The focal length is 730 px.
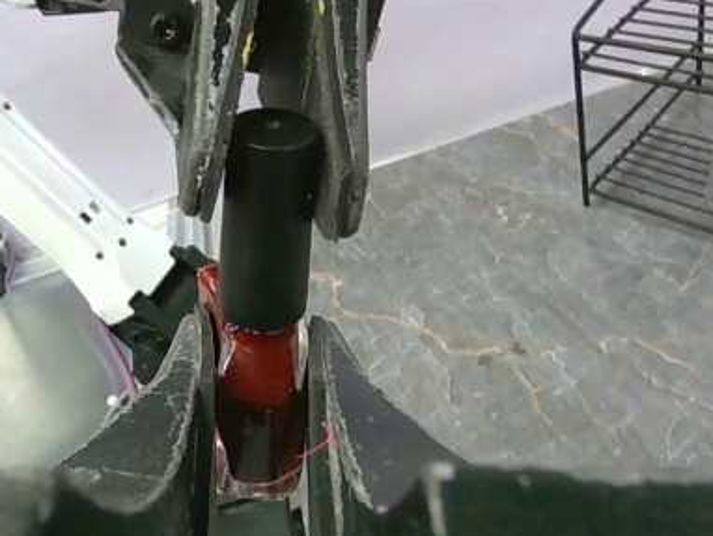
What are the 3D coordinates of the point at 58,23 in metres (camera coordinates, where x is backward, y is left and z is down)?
(-0.670, 0.288, -0.237)

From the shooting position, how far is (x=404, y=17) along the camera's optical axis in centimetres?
74.1

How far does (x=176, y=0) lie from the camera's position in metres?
0.154

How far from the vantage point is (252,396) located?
125mm

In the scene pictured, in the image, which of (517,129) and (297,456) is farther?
(517,129)

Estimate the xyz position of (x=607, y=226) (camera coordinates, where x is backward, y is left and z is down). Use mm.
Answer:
(-637, -210, -35)

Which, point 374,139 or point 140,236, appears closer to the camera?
point 140,236

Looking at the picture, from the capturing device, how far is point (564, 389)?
0.538 metres

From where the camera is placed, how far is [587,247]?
62.7cm

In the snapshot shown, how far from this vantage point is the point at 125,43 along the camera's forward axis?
0.158 metres

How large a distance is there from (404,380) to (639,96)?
0.396m

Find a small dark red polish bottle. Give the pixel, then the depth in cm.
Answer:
[256,391], 12.4 cm

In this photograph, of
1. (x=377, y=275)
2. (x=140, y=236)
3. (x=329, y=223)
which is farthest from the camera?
(x=377, y=275)

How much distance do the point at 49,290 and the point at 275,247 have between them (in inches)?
28.88

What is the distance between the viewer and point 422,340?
1.970 ft

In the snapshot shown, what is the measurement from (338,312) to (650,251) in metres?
0.258

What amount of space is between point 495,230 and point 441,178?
0.099 metres

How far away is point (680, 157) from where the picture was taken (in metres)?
0.669
